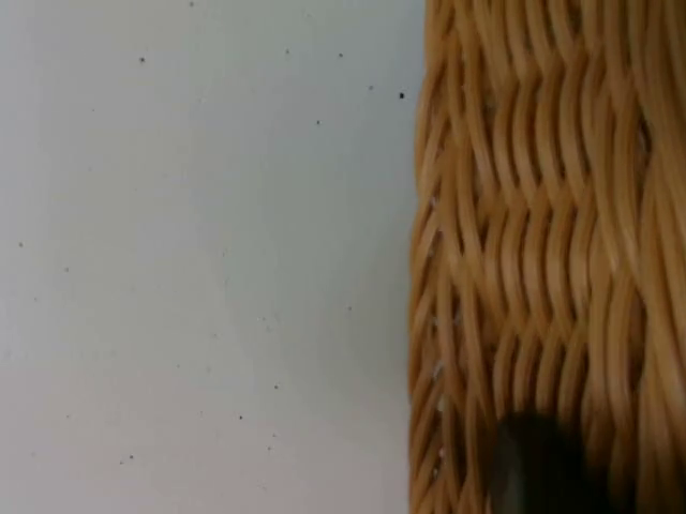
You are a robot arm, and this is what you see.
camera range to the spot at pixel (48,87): 179 mm
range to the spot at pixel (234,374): 196 mm
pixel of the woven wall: (536,246)
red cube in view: No
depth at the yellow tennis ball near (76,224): Not in this picture
